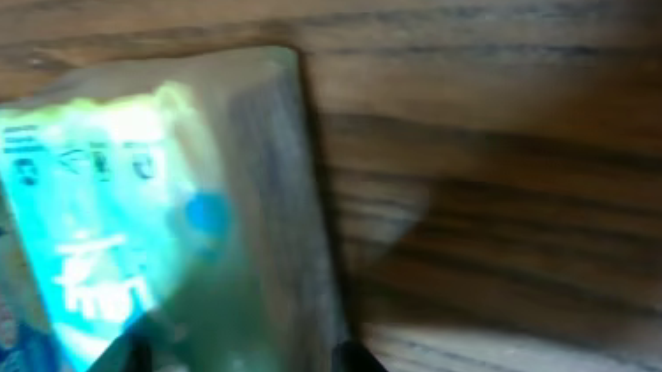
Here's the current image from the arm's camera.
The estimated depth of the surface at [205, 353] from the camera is 82 mm.
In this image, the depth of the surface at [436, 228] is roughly 91 mm.
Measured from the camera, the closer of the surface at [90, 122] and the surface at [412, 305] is the surface at [90, 122].
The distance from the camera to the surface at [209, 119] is 68 mm.
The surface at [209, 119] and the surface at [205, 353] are 35 mm apart.
